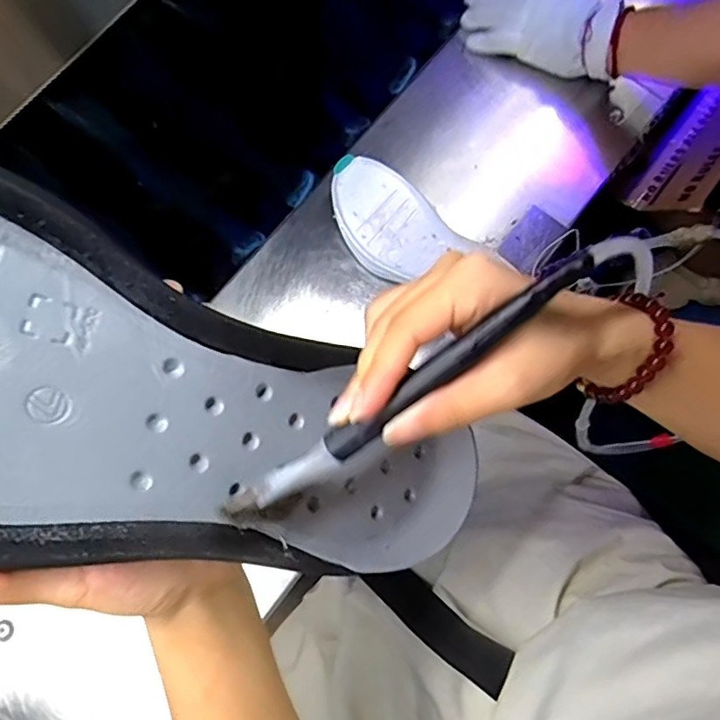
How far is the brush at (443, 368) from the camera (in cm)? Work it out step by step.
Opposite edges: (228, 514), (650, 247)
Real size across the line of sight ≈ 20.0 cm
Size in pixels = √((650 - 228)² + (514 - 247)²) = 499 px
Focal length ≈ 570 px
Depth = focal length · real size / size in pixels = 570 · 20.0 / 499 = 22.8 cm
